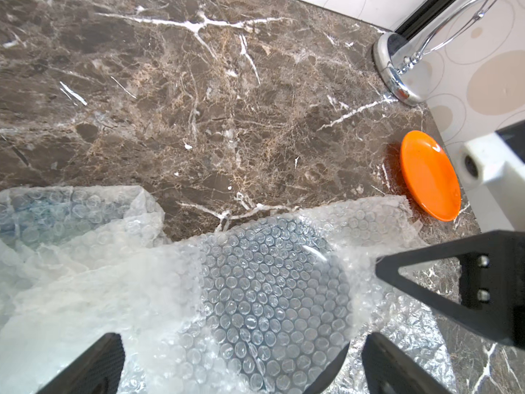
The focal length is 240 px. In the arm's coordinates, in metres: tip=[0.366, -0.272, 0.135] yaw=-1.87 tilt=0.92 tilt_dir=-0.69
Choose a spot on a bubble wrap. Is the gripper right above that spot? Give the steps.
Bubble wrap: at (1, 300)
Spot straight below the gripper: (184, 328)
Offset right in the image ≈ -0.102 m
Offset up in the image ≈ 0.018 m
Image right, in the arm's axes = (cos(yaw), sin(yaw)) = (cos(-1.87), sin(-1.87)) = (-0.295, -0.956)
Image up, in the arm's axes = (-sin(yaw), cos(yaw)) = (0.956, -0.295)
Move = offset right × image right + offset up × image up = -0.102 × (-0.295, -0.956) + 0.018 × (0.956, -0.295) = (0.047, 0.092) m
New position = tip + move = (0.366, -0.272) + (0.047, 0.092) = (0.413, -0.180) m
Length of the move = √(0.047² + 0.092²) = 0.103 m
Lined up (within 0.02 m)? 0.103 ≥ 0.02, so no
